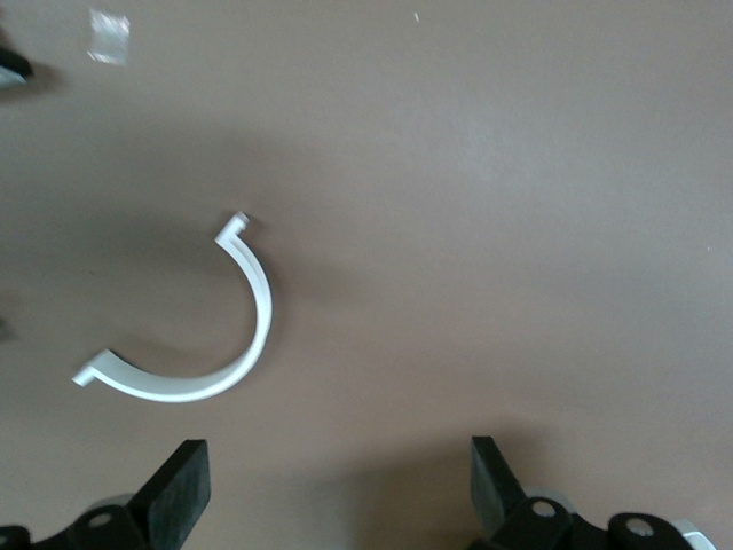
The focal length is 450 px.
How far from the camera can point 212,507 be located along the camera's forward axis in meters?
0.43

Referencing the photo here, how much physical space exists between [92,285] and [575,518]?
14.84 inches

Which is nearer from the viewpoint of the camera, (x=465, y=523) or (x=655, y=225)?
(x=655, y=225)

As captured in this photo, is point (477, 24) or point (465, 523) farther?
point (465, 523)

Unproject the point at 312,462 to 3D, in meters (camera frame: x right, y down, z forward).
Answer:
(-0.056, 0.177, 0.428)

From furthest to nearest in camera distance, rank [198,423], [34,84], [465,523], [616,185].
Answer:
[465,523], [198,423], [616,185], [34,84]

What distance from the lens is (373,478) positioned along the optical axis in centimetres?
44.1

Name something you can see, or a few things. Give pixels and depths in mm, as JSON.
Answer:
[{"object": "white clip", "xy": [237, 369], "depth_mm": 375}]

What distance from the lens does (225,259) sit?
1.186 ft

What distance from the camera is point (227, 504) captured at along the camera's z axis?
435 mm

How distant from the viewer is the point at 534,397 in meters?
0.43

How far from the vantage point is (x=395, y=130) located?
0.34 m

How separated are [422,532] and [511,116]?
0.42m

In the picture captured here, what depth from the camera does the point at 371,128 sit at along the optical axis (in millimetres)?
342

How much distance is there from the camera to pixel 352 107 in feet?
1.10

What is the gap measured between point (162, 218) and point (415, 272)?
0.685 ft

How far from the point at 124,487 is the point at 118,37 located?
38.7 centimetres

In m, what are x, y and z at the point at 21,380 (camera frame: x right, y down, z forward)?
(-0.298, 0.086, 0.376)
